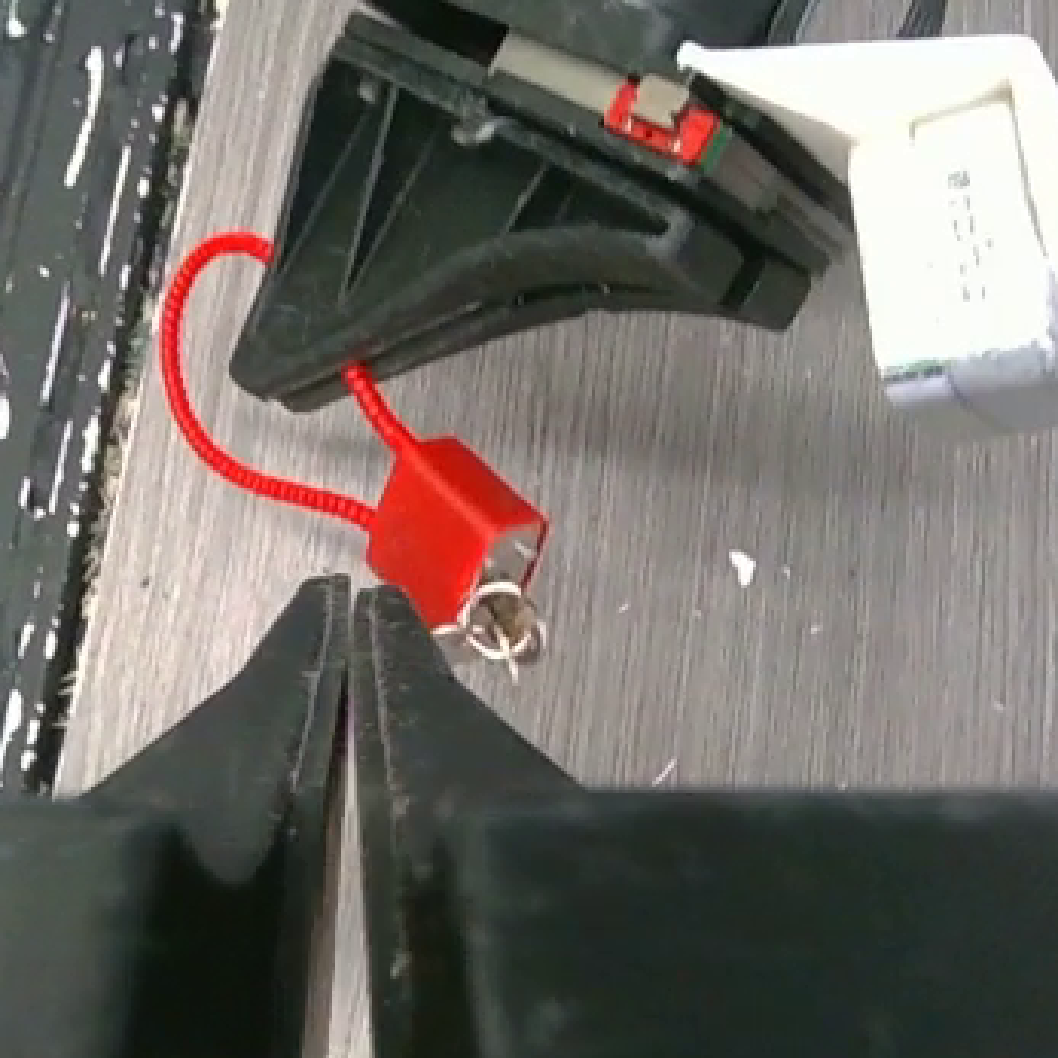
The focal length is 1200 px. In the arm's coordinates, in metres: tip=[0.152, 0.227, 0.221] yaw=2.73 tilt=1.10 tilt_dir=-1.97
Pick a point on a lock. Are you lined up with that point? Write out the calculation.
Lock: pixel (455, 532)
Where the gripper would land if lowered vertically: (371, 683)
Error right in the image: about 0.018 m
Error up in the image: about 0.023 m
Image right, in the arm's axes = (cos(yaw), sin(yaw)) = (cos(2.73), sin(2.73)) = (-0.916, 0.400)
Image up, in the arm's axes = (-sin(yaw), cos(yaw)) = (-0.400, -0.916)
Move = error right * image right + error up * image up = 0.018 * (-0.916, 0.400) + 0.023 * (-0.400, -0.916) = (-0.026, -0.014) m
New position = tip + move = (0.152, 0.227) + (-0.026, -0.014) = (0.126, 0.213) m
Distance to move = sqrt((-0.026)^2 + (-0.014)^2) = 0.030 m
Lined up (within 0.02 m)? 0.030 >= 0.02, so no
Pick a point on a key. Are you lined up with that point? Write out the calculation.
Key: pixel (501, 620)
Where the gripper would land if lowered vertically: (371, 683)
Error right in the image: about 0.028 m
Error up in the image: about 0.007 m
Image right, in the arm's axes = (cos(yaw), sin(yaw)) = (cos(2.73), sin(2.73)) = (-0.916, 0.400)
Image up, in the arm's axes = (-sin(yaw), cos(yaw)) = (-0.400, -0.916)
Move = error right * image right + error up * image up = 0.028 * (-0.916, 0.400) + 0.007 * (-0.400, -0.916) = (-0.028, 0.005) m
New position = tip + move = (0.152, 0.227) + (-0.028, 0.005) = (0.124, 0.232) m
Distance to move = sqrt((-0.028)^2 + 0.005^2) = 0.028 m
Lined up (within 0.02 m)? 0.028 >= 0.02, so no
